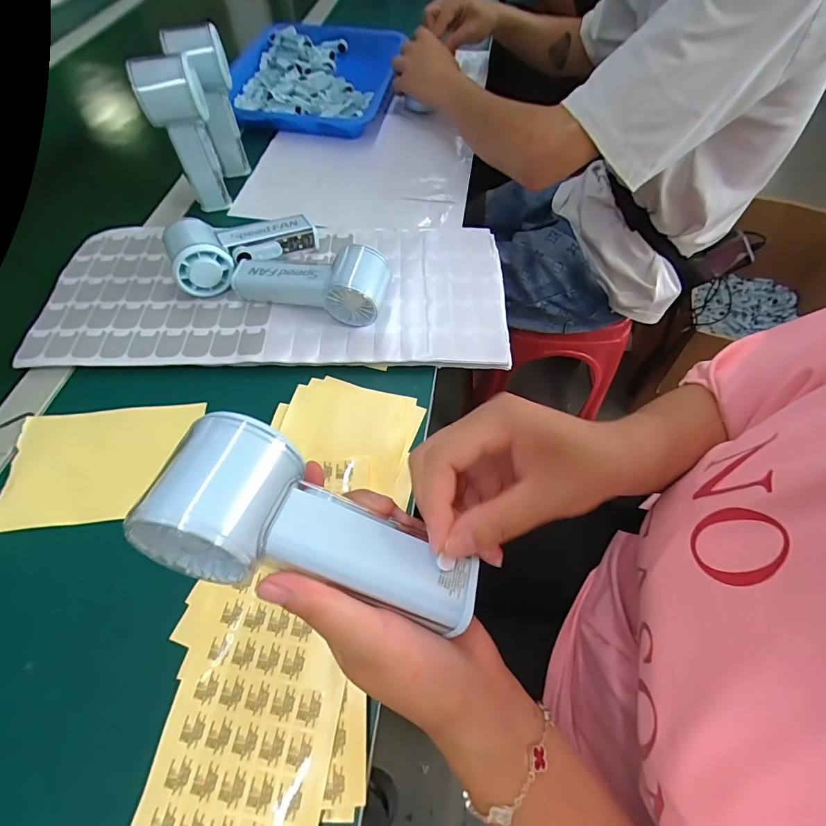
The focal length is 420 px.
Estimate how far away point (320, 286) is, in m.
0.39
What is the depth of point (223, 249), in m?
0.42
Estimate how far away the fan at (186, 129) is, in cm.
48.0
